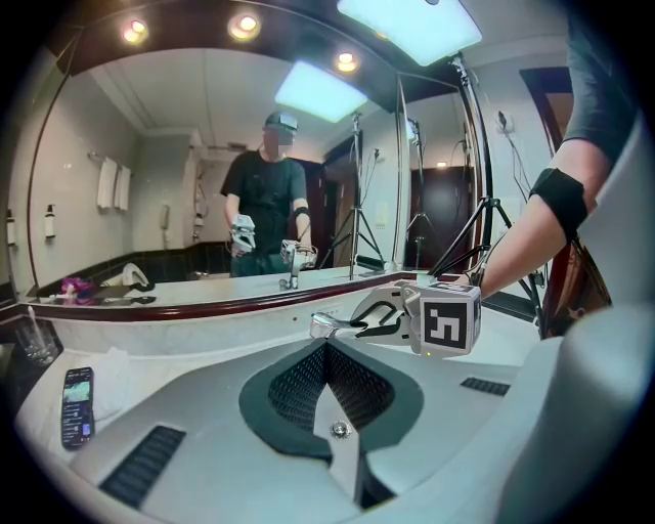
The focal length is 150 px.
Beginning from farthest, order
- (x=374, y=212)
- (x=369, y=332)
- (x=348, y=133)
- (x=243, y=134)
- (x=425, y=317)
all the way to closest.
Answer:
1. (x=348, y=133)
2. (x=243, y=134)
3. (x=374, y=212)
4. (x=369, y=332)
5. (x=425, y=317)

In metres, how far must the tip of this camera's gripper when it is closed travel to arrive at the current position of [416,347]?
0.163

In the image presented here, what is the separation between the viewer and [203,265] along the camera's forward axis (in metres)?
1.838

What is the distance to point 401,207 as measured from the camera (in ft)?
2.889

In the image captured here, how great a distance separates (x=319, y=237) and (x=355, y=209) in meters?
1.384

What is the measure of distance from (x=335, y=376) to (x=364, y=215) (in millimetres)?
1181

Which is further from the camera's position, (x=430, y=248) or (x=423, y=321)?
(x=430, y=248)

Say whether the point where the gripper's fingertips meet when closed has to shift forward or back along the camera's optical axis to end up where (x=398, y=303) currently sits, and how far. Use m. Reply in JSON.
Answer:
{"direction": "forward", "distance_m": 0.108}

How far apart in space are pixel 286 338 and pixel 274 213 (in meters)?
0.793

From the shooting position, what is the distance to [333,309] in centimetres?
45.2

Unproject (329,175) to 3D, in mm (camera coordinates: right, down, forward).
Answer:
(71, -1169, 1972)

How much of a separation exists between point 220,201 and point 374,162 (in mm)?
1952

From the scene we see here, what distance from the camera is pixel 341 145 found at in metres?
1.727

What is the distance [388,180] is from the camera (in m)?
0.950

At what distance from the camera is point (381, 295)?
0.783 feet

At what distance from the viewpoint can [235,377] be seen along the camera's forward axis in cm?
4.9

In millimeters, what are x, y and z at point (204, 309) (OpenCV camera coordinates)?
(-256, 106, 274)

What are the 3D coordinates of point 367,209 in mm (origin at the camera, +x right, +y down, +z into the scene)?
(333, -386, 1114)

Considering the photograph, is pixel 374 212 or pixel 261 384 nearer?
pixel 261 384

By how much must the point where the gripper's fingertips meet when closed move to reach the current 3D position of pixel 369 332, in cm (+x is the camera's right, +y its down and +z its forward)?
(7.3, 7.3, 14.0)

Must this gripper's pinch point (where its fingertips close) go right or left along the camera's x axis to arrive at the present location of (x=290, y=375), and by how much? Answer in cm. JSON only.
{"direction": "left", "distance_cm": 2.3}

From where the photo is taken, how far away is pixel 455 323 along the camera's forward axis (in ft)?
0.422

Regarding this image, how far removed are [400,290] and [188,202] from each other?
2.108 m

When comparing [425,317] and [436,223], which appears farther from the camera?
[436,223]

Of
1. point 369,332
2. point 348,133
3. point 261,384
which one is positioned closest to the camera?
point 261,384

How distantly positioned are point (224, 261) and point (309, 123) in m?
2.077

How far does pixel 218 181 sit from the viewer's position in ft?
5.665
